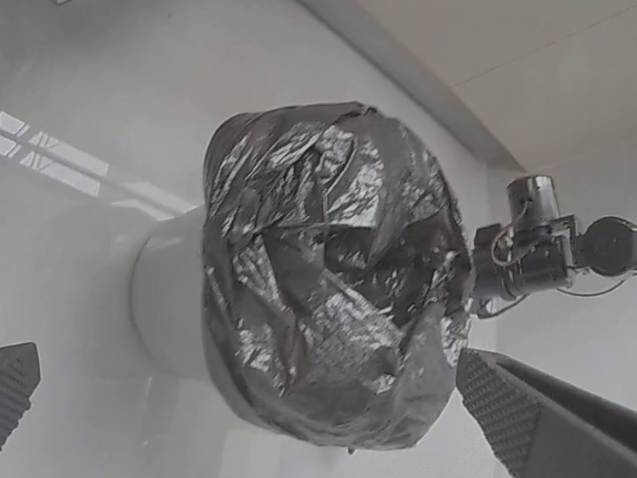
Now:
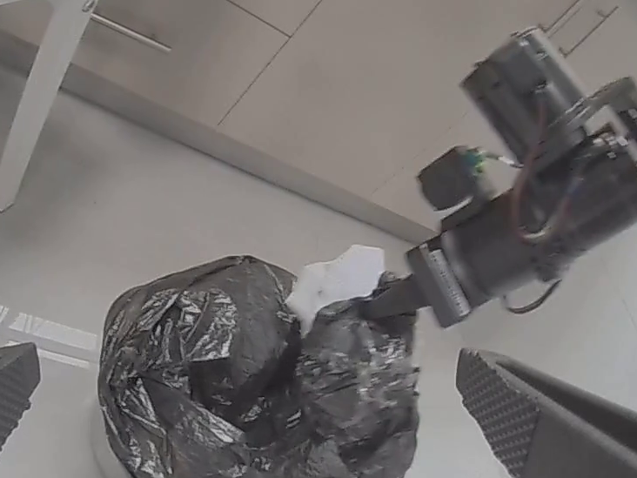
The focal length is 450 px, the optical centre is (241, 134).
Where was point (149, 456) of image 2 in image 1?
[263, 347]
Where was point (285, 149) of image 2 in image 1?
[387, 9]
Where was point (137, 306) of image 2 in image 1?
[267, 136]
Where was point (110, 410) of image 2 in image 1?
[218, 275]
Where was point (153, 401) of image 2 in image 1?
[278, 271]
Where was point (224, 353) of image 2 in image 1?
[367, 221]
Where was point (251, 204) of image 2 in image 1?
[330, 63]
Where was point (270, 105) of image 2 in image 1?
out of view
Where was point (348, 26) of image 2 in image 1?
out of view
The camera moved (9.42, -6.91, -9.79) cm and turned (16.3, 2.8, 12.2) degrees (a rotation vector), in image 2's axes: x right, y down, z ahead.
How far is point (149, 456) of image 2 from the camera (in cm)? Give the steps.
In image 1: (263, 347)
Lens distortion: too large to triangulate
Depth ≈ 27.5 cm
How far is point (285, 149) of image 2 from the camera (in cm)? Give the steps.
In image 1: (387, 9)
Lens distortion: too large to triangulate
Depth ≈ 85.2 cm
